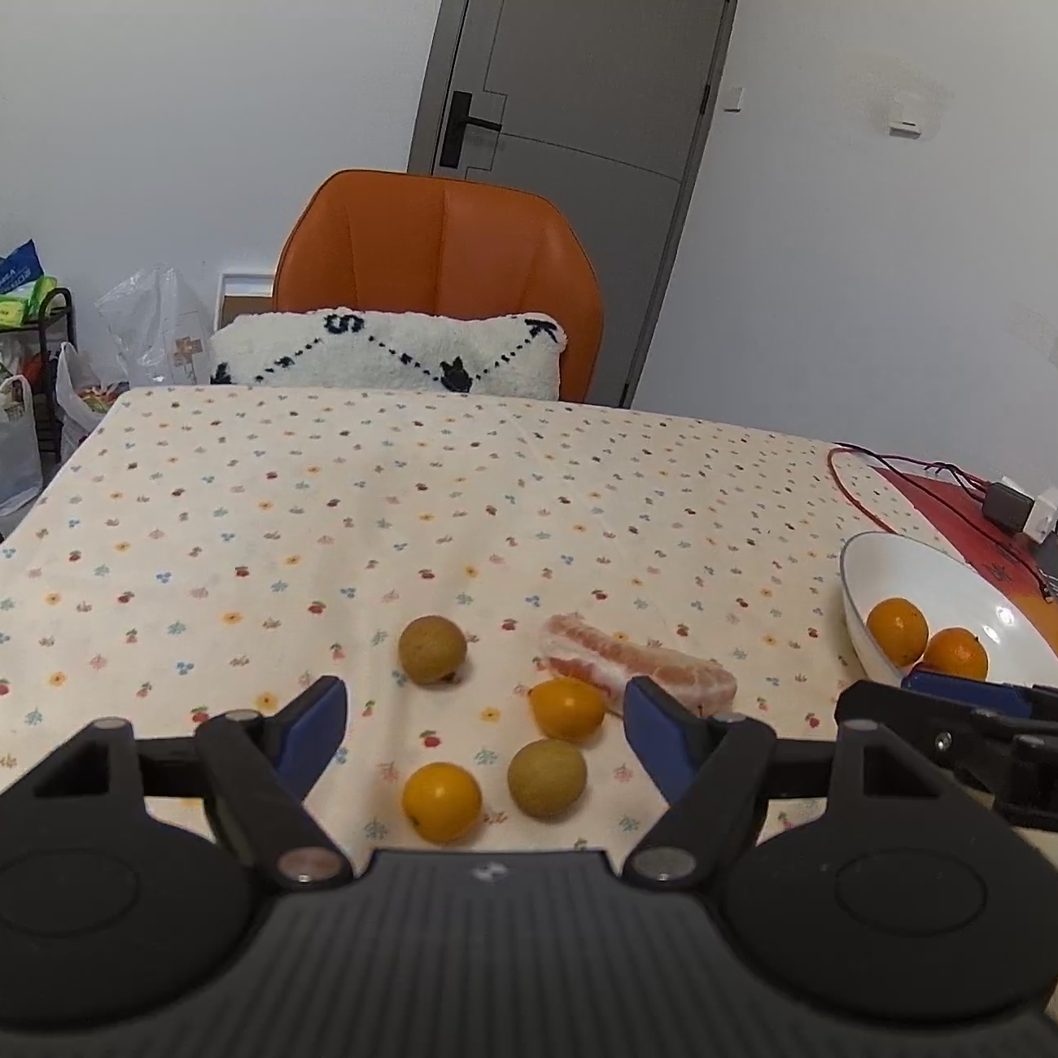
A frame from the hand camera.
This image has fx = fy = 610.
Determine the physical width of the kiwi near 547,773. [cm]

Somewhere near 2.7 cm.

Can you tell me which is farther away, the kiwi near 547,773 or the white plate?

Probably the white plate.

